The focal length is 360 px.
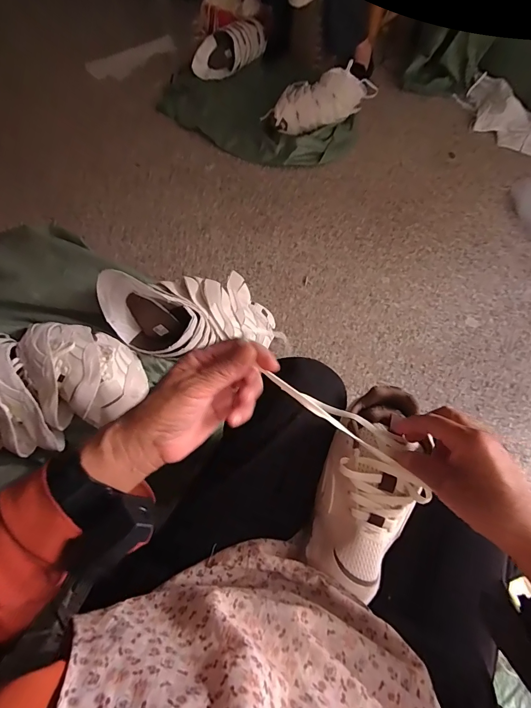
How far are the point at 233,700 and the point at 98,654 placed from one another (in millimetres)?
86

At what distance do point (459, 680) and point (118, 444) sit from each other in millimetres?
349

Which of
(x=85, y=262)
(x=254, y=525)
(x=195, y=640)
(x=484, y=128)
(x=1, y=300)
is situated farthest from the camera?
(x=484, y=128)

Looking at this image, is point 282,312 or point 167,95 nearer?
point 282,312

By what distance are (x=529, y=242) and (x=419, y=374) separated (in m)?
0.616

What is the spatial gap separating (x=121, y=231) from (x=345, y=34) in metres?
1.173

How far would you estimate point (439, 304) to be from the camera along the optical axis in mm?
1002

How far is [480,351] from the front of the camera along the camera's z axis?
92.9 centimetres

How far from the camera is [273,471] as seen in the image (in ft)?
1.429

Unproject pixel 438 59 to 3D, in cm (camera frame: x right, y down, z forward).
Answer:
(68.6, -116.9, 142.7)

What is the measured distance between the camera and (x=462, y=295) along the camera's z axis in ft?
3.321

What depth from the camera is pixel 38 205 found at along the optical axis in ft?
3.894

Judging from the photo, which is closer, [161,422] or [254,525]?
[161,422]

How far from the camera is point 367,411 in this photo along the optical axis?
41.6 cm

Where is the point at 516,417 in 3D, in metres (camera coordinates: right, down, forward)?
(0.594, 0.151, 0.853)

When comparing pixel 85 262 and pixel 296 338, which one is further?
pixel 296 338

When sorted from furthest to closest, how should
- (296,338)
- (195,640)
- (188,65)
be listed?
(188,65), (296,338), (195,640)

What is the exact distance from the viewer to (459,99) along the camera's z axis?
4.817 ft

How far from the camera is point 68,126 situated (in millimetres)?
1475

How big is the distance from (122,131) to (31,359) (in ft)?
3.848

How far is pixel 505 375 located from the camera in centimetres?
90.3

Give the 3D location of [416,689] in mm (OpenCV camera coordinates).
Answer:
(115, 256, 274)

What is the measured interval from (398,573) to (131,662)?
260mm
